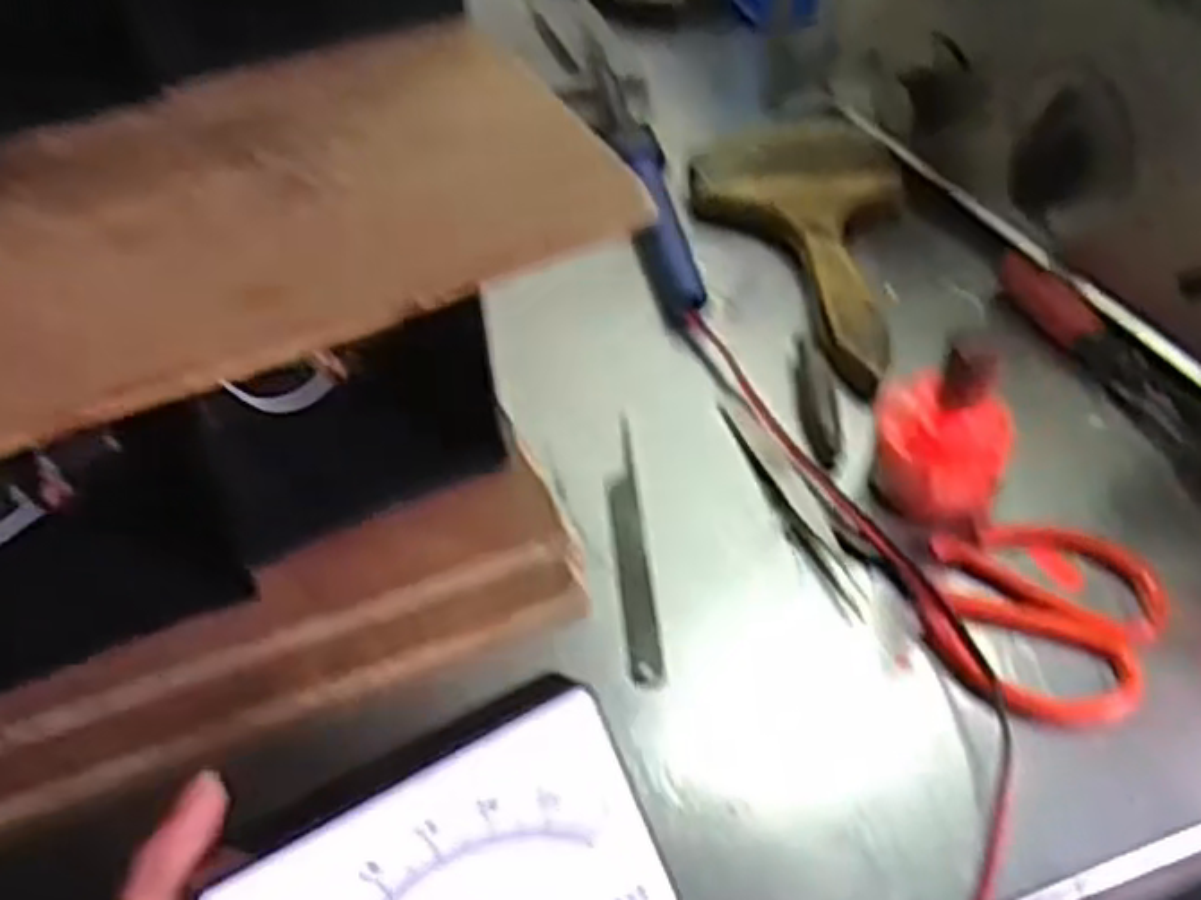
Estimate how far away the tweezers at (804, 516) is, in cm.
43.1
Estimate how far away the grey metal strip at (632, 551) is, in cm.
42.1
